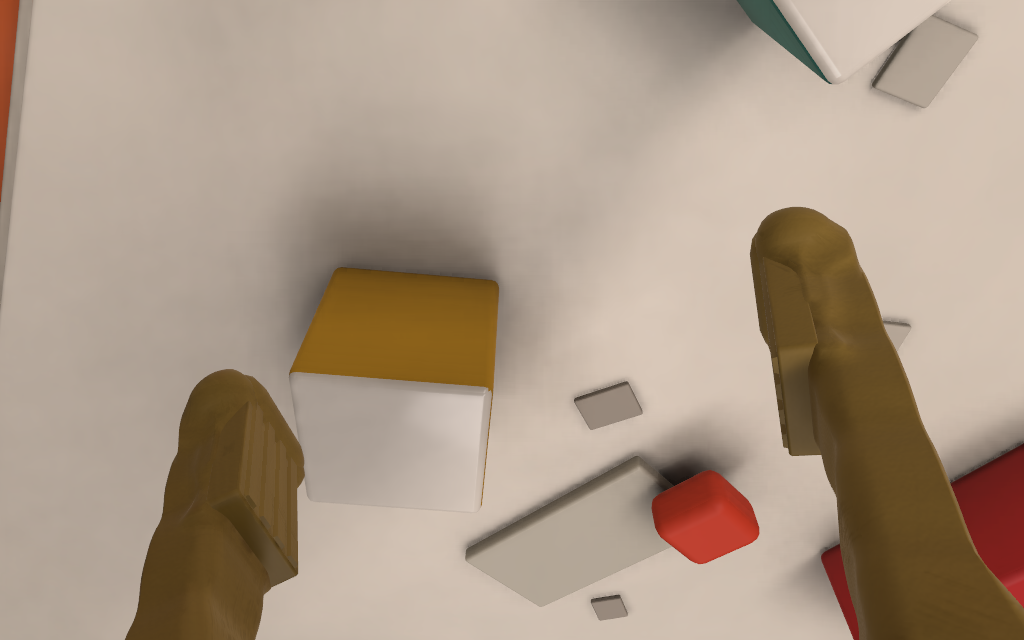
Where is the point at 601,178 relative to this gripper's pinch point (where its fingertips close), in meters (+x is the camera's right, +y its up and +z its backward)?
(0.030, 0.052, -0.076)

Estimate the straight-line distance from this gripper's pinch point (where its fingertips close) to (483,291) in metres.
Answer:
0.094

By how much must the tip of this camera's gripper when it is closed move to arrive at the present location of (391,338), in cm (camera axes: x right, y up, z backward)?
(-3.7, 0.0, -6.6)

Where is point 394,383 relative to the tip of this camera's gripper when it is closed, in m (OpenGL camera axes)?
(-0.033, -0.012, -0.052)

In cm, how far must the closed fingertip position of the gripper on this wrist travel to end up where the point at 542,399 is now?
14.0

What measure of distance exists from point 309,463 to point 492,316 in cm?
7.6

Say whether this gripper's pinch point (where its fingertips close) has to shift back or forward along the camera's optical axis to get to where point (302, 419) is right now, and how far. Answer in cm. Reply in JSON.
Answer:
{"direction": "forward", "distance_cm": 6.0}

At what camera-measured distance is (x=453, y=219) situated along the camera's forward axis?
222 mm

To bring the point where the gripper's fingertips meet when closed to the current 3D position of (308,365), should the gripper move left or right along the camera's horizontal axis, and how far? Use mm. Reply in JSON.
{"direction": "left", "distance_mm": 59}

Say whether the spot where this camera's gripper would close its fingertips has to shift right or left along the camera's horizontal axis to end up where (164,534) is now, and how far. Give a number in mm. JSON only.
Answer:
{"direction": "left", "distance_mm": 53}

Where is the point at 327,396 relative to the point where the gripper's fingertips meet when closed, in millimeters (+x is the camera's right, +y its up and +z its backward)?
(-53, -17, -55)

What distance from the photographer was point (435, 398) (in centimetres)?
19.0

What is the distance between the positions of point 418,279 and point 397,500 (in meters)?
0.076

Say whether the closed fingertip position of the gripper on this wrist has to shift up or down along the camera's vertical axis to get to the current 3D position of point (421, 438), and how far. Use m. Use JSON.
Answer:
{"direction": "down", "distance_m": 0.031}

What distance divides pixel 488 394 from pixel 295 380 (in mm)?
56

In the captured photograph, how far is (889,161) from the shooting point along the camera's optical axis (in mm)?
207

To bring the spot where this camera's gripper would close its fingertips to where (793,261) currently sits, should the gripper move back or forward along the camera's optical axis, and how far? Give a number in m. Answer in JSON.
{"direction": "back", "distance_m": 0.027}

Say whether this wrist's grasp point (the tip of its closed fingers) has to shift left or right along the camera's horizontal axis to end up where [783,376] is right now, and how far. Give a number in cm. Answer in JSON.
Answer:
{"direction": "right", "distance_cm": 4.1}

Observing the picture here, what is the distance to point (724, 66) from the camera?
0.190 meters

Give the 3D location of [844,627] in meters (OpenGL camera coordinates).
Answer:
(0.194, -0.179, -0.377)
